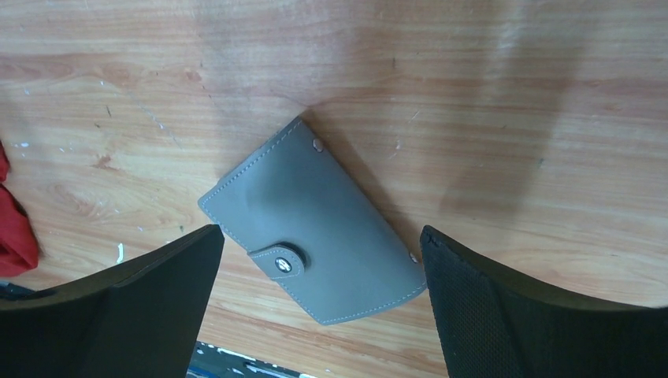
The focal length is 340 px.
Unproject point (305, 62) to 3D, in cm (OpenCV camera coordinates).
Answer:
(-1.1, -5.2, 14.1)

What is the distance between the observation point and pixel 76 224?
11.20 inches

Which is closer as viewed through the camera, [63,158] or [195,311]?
[195,311]

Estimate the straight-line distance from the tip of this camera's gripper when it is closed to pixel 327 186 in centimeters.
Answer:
2.0

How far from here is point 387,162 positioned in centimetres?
15.5

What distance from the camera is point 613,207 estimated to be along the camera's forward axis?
132mm

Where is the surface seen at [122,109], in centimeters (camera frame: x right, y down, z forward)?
(-11.8, -4.4, 19.1)

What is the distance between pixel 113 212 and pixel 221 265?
9.4 cm

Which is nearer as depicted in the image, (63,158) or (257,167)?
(257,167)

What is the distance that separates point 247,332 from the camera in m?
0.291

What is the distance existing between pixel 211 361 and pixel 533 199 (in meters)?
0.348

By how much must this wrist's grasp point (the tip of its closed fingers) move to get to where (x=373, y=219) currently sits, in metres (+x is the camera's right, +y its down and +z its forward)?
(0.026, -0.005, 0.009)

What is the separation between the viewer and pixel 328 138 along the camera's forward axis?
0.158m

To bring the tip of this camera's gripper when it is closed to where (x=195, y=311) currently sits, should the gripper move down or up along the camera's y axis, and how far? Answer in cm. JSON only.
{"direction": "down", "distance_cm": 2.6}

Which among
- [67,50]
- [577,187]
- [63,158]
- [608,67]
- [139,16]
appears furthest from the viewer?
[63,158]

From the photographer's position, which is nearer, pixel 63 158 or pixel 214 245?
pixel 214 245

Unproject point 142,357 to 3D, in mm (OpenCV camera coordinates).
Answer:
(-50, 45, 88)

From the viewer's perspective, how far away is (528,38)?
0.366ft

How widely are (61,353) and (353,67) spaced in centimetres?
12.3

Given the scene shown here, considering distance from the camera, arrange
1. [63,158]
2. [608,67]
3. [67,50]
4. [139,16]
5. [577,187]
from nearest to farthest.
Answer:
[608,67], [577,187], [139,16], [67,50], [63,158]

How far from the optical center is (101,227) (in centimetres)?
27.5

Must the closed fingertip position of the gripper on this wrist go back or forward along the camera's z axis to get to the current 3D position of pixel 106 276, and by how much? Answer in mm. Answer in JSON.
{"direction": "back", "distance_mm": 62}

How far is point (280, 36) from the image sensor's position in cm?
13.9

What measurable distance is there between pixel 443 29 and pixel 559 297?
92 mm

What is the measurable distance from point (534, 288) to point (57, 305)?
9.9 centimetres

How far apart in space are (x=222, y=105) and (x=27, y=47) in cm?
12.5

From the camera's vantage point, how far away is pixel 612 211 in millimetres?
134
